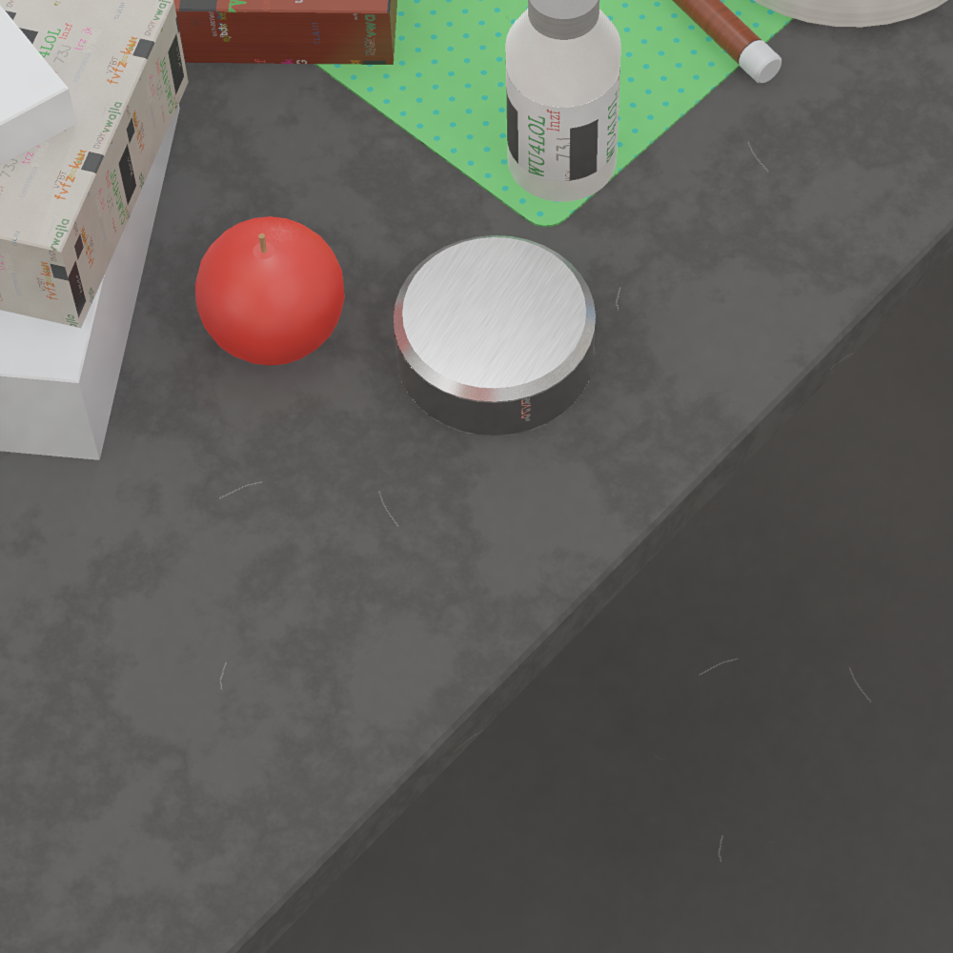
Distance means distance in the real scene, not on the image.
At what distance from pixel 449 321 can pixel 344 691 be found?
16.4cm

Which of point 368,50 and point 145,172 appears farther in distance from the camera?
point 368,50

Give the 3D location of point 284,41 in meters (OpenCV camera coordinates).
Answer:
(-0.088, -0.199, 1.206)

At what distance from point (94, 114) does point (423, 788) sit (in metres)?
0.302

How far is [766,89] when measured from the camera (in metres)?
1.209

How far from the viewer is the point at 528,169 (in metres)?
1.164

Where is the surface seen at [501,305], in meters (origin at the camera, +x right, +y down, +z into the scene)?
(0.011, -0.072, 1.106)

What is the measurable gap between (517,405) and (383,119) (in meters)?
0.185

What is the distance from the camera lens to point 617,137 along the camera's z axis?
3.835 ft

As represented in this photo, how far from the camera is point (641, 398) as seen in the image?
1122 mm

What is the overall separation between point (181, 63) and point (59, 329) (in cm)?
13.4

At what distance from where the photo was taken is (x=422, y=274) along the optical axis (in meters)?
1.115

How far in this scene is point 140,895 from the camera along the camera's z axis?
3.309ft

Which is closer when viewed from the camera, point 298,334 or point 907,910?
point 298,334

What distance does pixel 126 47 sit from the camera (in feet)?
3.545

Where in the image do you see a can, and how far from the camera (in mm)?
[495, 335], 1098 mm

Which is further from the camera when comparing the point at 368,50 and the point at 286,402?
the point at 368,50

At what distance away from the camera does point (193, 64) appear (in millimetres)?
1224
